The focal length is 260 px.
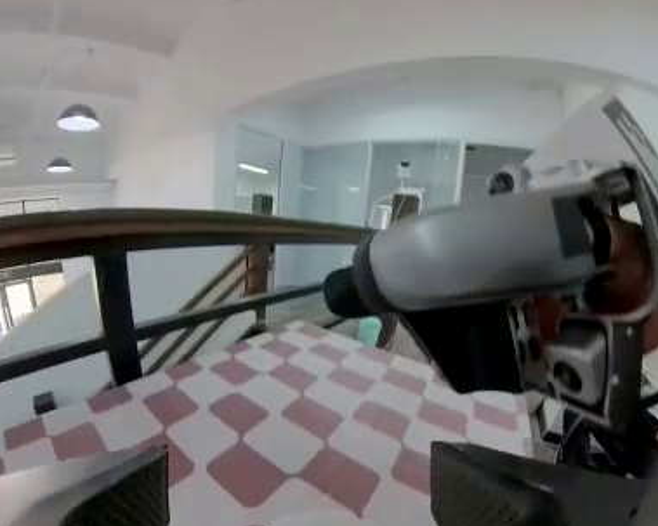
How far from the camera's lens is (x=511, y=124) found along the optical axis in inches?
113.35

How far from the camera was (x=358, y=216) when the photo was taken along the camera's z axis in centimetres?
422.8

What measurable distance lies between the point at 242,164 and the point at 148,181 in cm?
174.6

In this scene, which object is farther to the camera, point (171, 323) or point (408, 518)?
point (171, 323)

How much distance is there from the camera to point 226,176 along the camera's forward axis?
128.85 inches

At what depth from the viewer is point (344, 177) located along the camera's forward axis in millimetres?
4296

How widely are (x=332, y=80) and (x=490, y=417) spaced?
2.52m

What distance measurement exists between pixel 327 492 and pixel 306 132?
4.69m

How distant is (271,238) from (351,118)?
3732mm

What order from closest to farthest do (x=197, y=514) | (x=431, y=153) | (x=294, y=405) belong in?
(x=197, y=514)
(x=294, y=405)
(x=431, y=153)

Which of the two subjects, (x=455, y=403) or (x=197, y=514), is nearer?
(x=197, y=514)

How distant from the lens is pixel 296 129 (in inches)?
159.05

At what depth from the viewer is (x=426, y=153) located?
3.60 m

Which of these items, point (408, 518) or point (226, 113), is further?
point (226, 113)

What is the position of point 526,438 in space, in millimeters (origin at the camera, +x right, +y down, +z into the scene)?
(338, 265, 318)

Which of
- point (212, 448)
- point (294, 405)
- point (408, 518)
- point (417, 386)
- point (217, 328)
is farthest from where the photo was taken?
point (217, 328)

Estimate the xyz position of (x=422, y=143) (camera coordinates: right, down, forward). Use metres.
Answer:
(1.301, -1.699, 3.612)

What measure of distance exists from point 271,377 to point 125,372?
0.29m

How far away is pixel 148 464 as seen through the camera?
48 millimetres

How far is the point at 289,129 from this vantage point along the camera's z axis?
3945mm

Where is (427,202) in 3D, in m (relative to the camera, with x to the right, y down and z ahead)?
(1.360, -0.867, 3.640)

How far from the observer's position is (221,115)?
287.8 centimetres

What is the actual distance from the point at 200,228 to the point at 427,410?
0.55 meters
